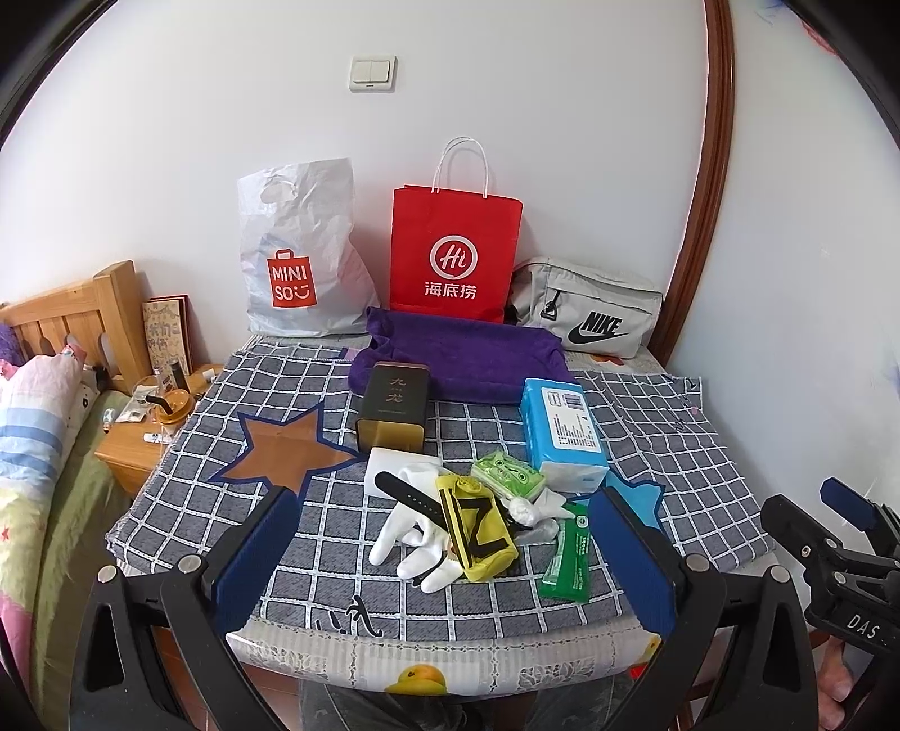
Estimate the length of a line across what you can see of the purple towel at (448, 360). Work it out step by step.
Real span ≈ 34.6 cm
Edges: (363, 350), (571, 376)
Span in the image = sqrt((571 - 363)^2 + (376 - 350)^2) = 210 px
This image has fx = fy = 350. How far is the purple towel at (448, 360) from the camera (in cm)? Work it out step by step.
Depth = focal length * real span / span in the image = 350 * 34.6 / 210 = 57.7 cm
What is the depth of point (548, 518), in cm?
33.7
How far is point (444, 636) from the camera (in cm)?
24.7
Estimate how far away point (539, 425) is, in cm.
41.0
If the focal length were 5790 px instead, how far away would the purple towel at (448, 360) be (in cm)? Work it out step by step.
Depth = focal length * real span / span in the image = 5790 * 34.6 / 210 = 954.0 cm
